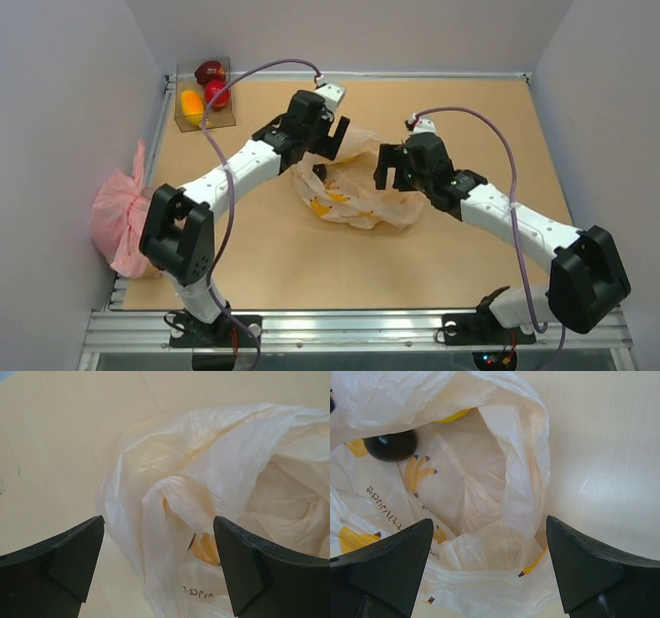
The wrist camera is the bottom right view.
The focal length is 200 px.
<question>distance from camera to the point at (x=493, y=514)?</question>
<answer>0.269 m</answer>
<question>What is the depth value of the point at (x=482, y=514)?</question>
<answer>0.272 m</answer>
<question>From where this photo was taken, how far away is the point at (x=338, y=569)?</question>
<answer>0.061 m</answer>
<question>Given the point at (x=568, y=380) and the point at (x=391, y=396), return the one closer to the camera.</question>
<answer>the point at (x=391, y=396)</answer>
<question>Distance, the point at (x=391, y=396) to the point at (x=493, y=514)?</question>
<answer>0.170 m</answer>
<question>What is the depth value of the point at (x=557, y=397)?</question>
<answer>0.257 m</answer>
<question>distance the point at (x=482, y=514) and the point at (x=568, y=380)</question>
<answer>0.205 m</answer>
